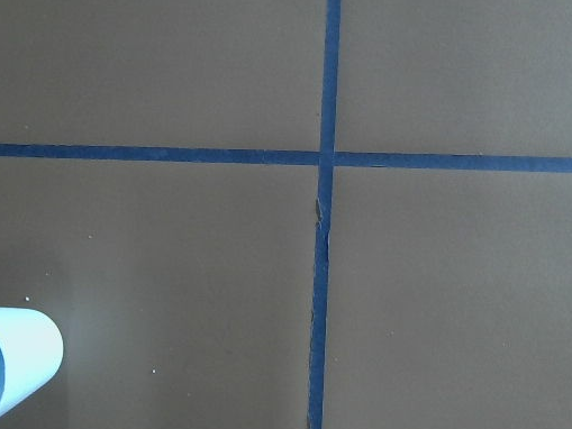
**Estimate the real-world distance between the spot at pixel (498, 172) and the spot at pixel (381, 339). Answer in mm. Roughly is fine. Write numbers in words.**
one hundred thirty-nine millimetres

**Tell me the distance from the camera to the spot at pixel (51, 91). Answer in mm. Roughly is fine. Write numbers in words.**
three hundred eighty-seven millimetres

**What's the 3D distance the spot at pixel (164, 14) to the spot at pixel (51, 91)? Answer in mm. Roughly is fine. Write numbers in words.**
one hundred two millimetres

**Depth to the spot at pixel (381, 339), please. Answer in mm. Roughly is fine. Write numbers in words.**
three hundred fifty-four millimetres

